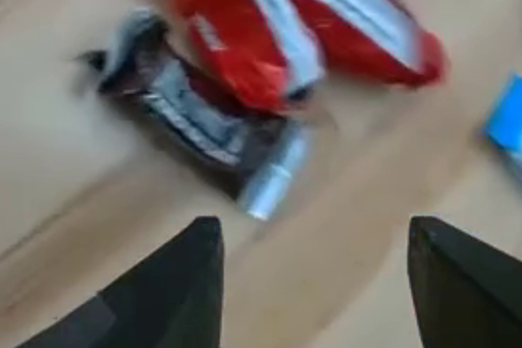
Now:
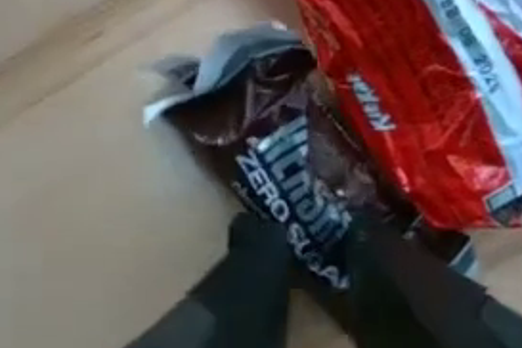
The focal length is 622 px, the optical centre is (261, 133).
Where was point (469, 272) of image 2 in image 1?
[277, 140]
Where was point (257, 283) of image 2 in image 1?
on the gripper
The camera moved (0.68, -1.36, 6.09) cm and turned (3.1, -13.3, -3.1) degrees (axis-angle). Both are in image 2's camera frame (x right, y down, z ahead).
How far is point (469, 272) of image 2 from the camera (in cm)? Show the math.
Same point in image 1: (277, 140)
Lens distortion: small
With the camera's turn undone = (277, 140) rotated by (-3.1, 13.3, 3.1) degrees = (424, 180)
Parallax in y = 180 - 272 = -92 px
Pixels from centre = 180 - 133 = 47 px
Depth = (focal length · move down - pixels from centre · move ahead) / parallax = (622 · (-1.36) - 47 · 6.09) / (-92) = (-845.92 - 286.23) / (-92) = -1132.15 / (-92) = 12.3 cm
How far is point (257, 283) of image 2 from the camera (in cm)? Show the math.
Same point in image 1: it moves with the camera, so can't triangulate
Depth ≈ 7.8 cm
